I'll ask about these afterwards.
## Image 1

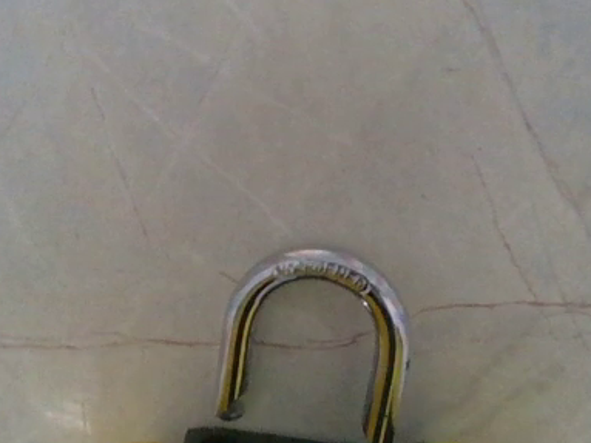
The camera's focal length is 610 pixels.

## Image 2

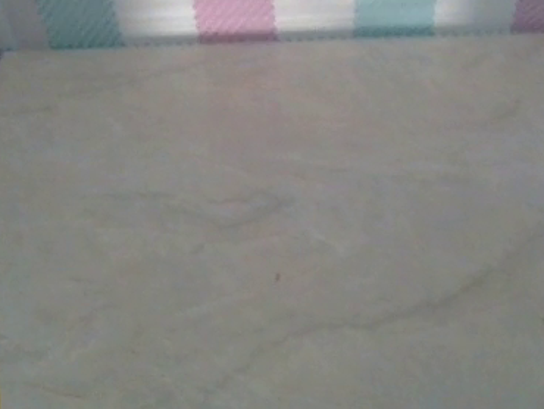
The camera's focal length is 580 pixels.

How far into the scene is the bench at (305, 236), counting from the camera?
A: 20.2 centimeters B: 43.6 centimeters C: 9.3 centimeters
B

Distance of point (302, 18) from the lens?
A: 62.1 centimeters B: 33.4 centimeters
A

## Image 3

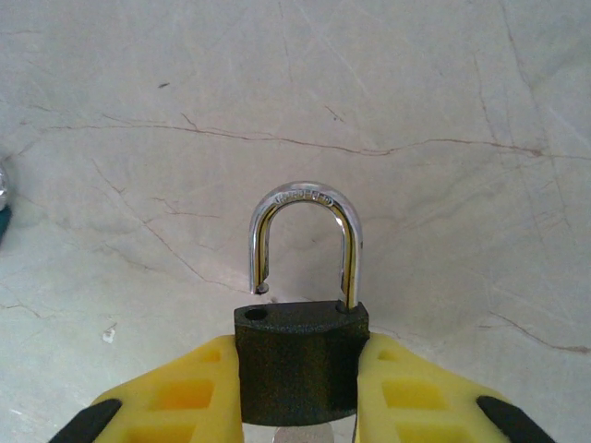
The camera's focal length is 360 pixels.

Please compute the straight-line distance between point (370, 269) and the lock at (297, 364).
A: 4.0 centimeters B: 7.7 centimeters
A

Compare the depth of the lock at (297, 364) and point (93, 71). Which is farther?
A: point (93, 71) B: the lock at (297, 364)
A

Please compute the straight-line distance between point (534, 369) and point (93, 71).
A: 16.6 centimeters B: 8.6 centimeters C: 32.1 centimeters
A

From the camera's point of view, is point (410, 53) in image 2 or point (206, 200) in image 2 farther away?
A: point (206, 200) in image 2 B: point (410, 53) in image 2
B

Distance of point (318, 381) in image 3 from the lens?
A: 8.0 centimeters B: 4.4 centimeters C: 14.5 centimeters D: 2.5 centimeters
A

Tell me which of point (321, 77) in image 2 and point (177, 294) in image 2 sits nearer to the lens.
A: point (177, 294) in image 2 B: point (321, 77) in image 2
A

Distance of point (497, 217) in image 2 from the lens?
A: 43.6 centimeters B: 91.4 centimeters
A

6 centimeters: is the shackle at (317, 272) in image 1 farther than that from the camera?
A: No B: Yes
B

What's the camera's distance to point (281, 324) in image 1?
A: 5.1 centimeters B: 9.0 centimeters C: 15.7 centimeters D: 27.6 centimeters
B

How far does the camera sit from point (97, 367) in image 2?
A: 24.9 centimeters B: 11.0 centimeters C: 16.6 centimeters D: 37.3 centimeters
D

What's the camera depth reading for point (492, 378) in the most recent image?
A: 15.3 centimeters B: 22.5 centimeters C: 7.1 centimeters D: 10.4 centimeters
D

